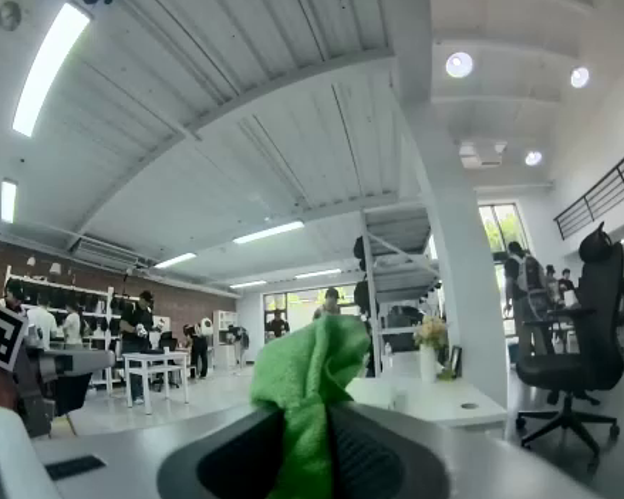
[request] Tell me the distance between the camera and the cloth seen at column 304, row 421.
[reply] 0.3 feet
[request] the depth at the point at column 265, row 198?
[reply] 10.0 feet
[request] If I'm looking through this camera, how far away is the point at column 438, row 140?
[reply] 4.1 feet
